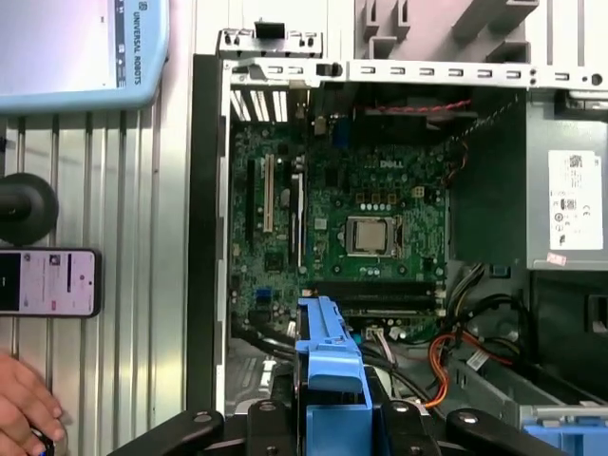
Kindly provide the distance between the blue bracket at (332, 371) and the surface at (463, 105). (in centimeters) Digits only. If it isn't there, say null.
25.2
what is distance of the surface at (311, 367) to the camera
(in centimeters) Digits only.
12.4
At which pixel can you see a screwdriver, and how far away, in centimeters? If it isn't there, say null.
null
